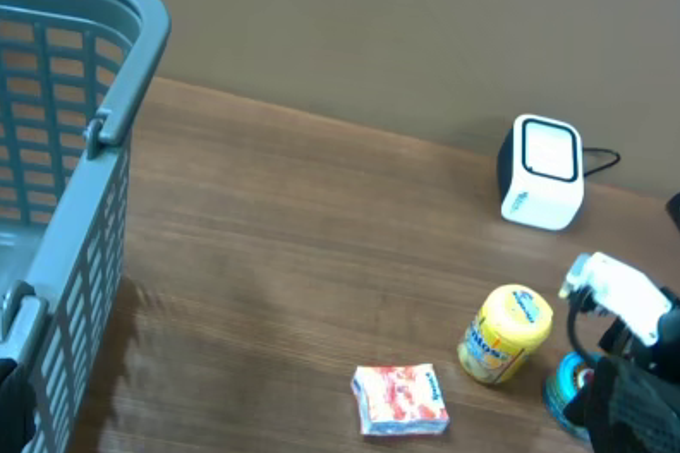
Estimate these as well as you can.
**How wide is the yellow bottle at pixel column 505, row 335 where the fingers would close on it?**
2.1 inches.

